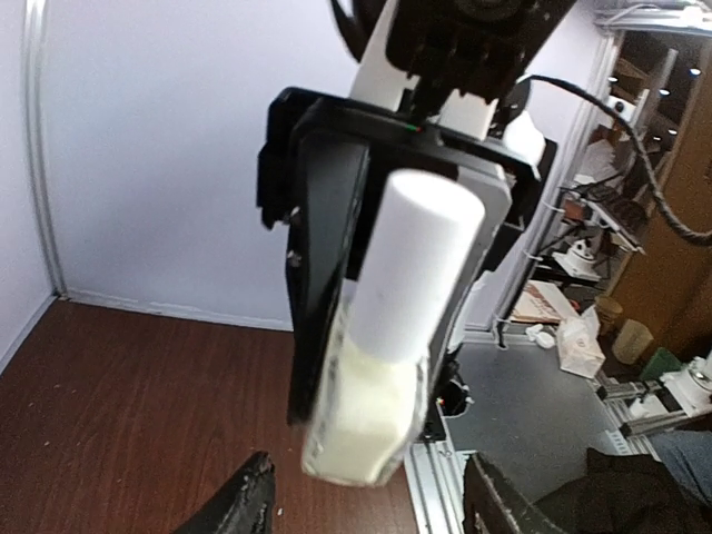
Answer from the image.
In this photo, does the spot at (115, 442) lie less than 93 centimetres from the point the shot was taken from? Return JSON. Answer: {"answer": true}
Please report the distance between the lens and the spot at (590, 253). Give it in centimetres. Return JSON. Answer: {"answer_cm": 124.0}
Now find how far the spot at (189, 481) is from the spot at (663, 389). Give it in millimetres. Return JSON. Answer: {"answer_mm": 1071}
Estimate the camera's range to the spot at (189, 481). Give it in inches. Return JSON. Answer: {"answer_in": 16.2}
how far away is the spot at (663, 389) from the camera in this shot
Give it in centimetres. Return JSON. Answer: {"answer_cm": 74.2}
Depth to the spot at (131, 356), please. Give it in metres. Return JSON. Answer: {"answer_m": 0.556}
